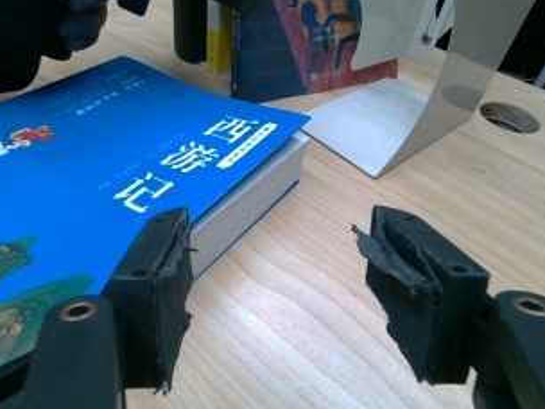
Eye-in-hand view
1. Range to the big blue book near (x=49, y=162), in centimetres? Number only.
19.6
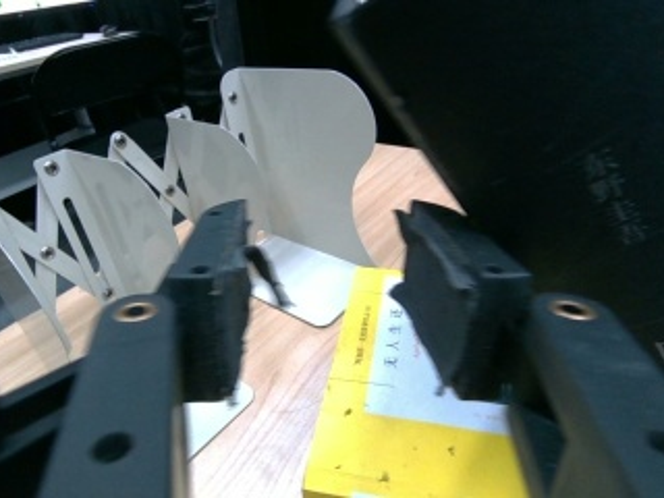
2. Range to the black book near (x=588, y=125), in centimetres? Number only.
8.0
